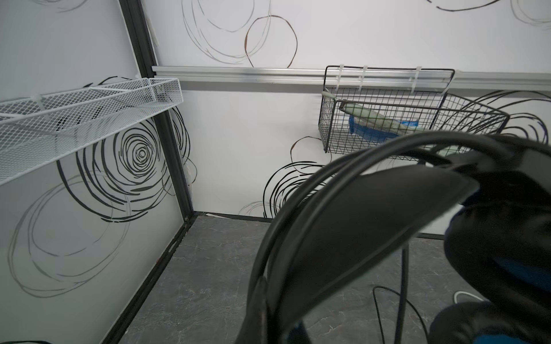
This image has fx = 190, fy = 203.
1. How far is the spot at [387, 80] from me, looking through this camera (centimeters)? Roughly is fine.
Maybe 42 cm.
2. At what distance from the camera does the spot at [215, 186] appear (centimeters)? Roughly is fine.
66 cm or so.
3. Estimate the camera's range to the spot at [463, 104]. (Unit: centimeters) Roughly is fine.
The camera is 46 cm from the spot at [463, 104].
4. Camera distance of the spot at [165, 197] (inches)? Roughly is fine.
The spot at [165, 197] sits about 23 in away.
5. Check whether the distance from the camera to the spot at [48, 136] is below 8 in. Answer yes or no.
No
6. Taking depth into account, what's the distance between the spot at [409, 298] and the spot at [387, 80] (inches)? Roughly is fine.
Approximately 18 in.
